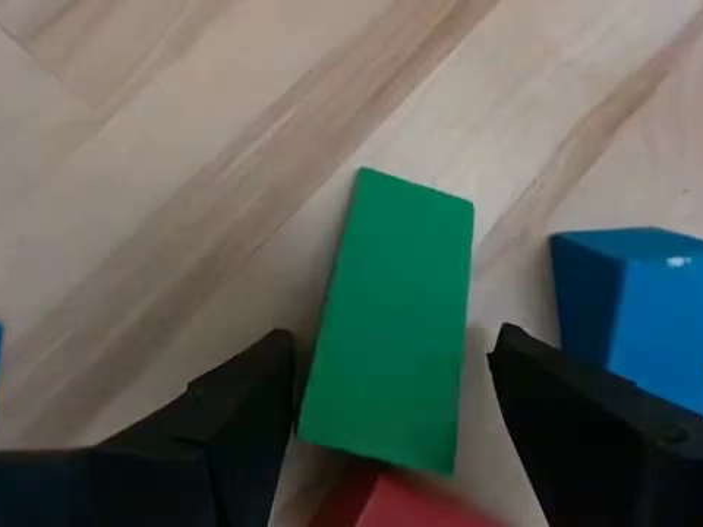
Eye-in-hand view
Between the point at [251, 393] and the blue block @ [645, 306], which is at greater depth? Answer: blue block @ [645, 306]
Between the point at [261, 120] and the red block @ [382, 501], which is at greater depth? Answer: point at [261, 120]
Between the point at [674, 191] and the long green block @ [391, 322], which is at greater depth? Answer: point at [674, 191]
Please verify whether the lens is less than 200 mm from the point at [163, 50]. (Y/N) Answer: Y
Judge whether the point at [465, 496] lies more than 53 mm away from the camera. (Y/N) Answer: Y
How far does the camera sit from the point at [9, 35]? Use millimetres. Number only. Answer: 102
